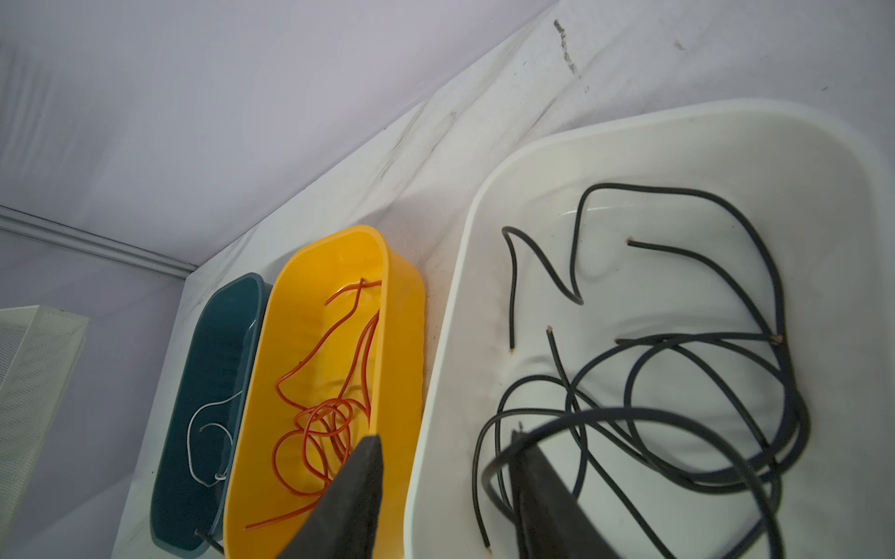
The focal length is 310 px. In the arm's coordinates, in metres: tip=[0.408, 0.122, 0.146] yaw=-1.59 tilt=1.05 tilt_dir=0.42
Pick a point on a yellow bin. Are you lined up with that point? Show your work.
Yellow bin: pixel (352, 255)
Going straight down, the gripper lands at: (563, 438)
Error right in the picture: about -0.161 m
Error up in the picture: about 0.147 m
Picture right, in the arm's axes = (cos(yaw), sin(yaw)) = (cos(-1.59), sin(-1.59)) = (-0.019, -1.000)
Picture up, in the arm's axes = (-sin(yaw), cos(yaw)) = (1.000, -0.019)
Move = error right * picture right + error up * picture up = -0.161 * (-0.019, -1.000) + 0.147 * (1.000, -0.019) = (0.150, 0.158) m
New position = tip + move = (0.408, 0.122) + (0.150, 0.158) = (0.558, 0.280) m
Distance to move = sqrt(0.150^2 + 0.158^2) = 0.218 m
Lined up (within 0.02 m)? 0.218 >= 0.02, so no
